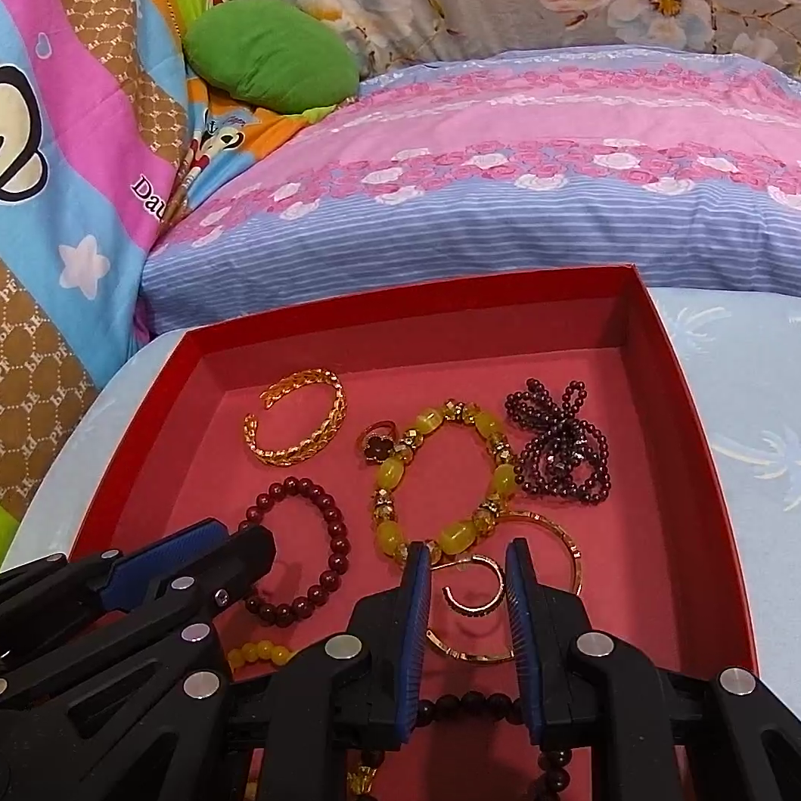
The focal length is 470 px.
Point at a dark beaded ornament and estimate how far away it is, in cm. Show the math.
Location: (565, 443)
Opposite edges: (524, 448), (603, 434)
Size in pixels = √((603 − 524)² + (448 − 434)²) = 80 px
Physical size ≈ 3.2 cm
Distance from the camera = focal length × physical size ÷ size in pixels = 470 × 3.2 ÷ 80 = 18.8 cm
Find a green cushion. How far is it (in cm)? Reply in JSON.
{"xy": [271, 71], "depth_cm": 53.0}
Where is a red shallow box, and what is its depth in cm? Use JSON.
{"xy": [662, 566], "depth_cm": 15.2}
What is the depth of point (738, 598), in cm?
9.6
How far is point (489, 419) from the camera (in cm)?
19.9
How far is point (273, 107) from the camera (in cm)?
57.5
